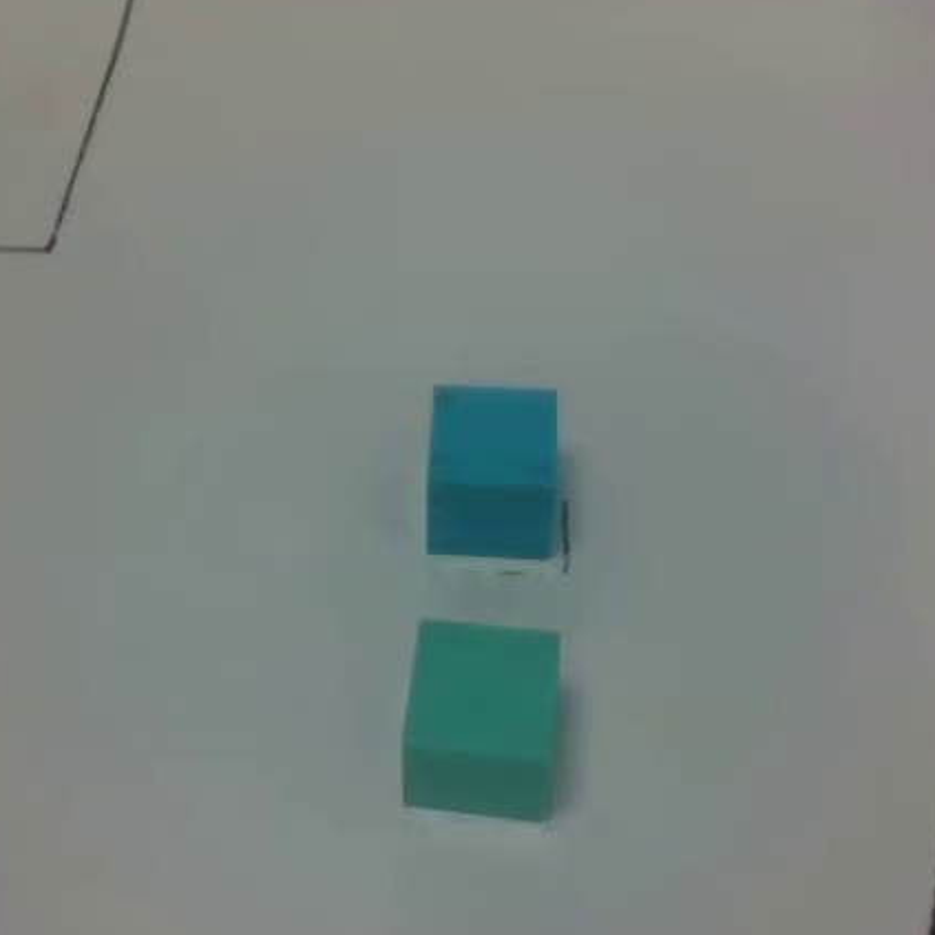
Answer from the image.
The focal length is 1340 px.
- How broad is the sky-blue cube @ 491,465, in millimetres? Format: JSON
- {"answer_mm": 40}
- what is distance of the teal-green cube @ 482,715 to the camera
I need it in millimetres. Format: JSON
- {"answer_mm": 367}
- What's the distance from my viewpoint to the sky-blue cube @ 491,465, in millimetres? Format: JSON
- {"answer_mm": 416}
